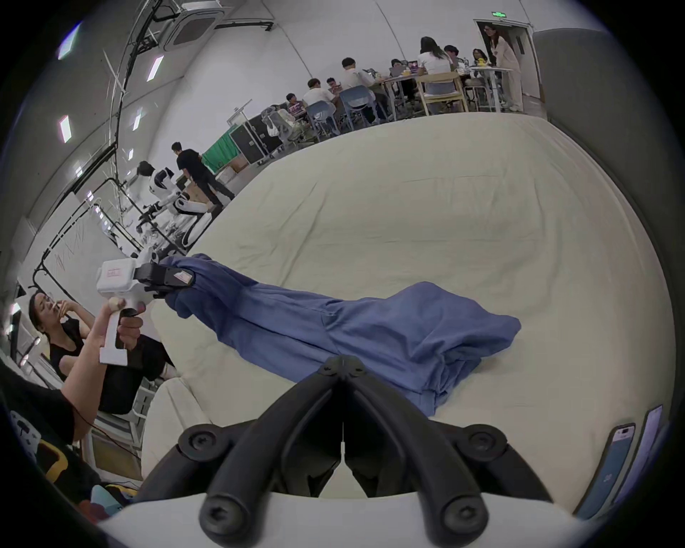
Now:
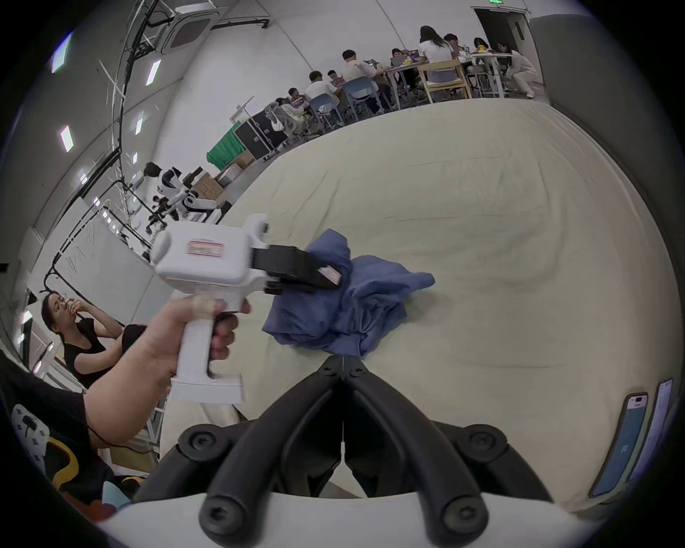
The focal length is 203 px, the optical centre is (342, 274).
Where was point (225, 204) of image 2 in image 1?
[216, 208]
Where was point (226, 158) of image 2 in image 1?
[220, 161]
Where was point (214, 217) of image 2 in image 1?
[204, 221]
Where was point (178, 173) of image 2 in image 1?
[170, 174]
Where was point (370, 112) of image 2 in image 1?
[365, 122]
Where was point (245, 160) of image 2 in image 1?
[239, 164]
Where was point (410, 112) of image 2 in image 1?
[405, 124]
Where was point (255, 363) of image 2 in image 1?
[234, 382]
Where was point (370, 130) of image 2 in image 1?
[363, 142]
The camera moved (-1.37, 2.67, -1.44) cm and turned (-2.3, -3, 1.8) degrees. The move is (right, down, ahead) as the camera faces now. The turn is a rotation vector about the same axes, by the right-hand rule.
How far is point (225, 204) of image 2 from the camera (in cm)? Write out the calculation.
Same point in image 1: (216, 208)
Lens distortion: too large to triangulate
Depth by eye ≈ 236.0 cm
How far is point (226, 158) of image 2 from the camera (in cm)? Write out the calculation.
Same point in image 1: (220, 161)
Lens distortion: too large to triangulate
Depth by eye ≈ 678.8 cm
